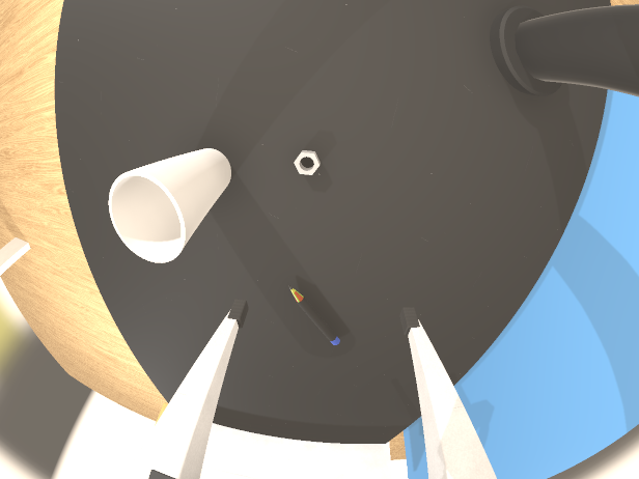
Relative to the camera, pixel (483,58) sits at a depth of 157mm.
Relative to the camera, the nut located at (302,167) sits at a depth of 220mm.
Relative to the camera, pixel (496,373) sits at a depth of 386mm.
